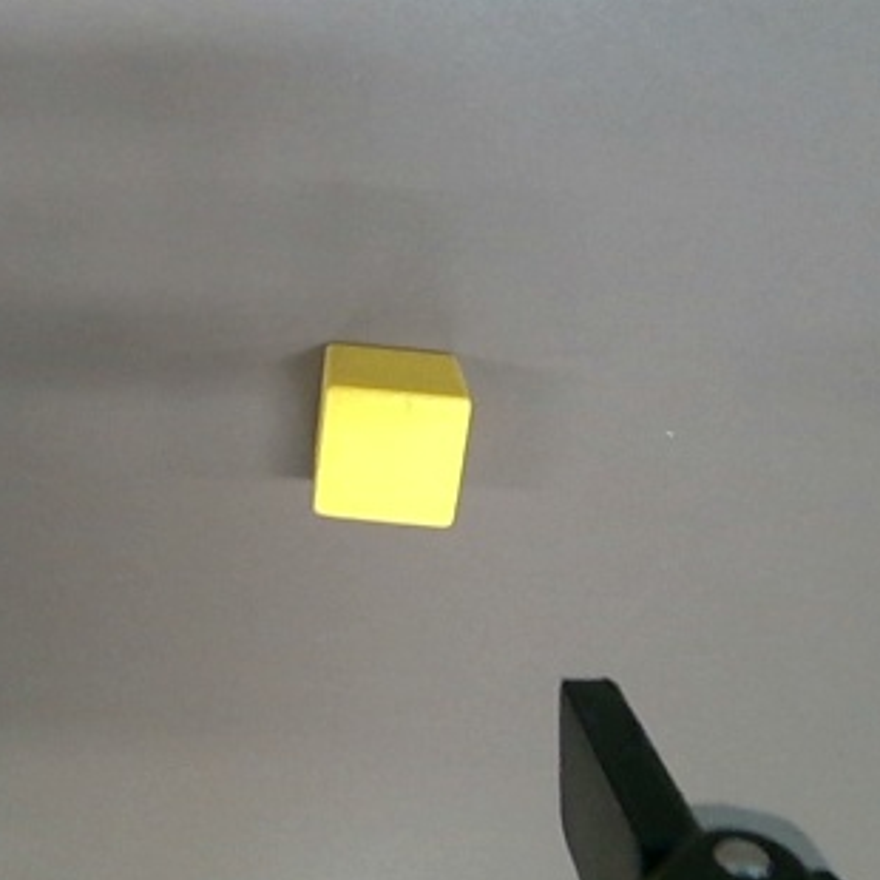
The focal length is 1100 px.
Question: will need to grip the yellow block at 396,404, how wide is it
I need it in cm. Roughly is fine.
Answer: 5 cm.

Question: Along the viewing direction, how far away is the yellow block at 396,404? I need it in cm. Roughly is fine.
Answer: 37 cm.

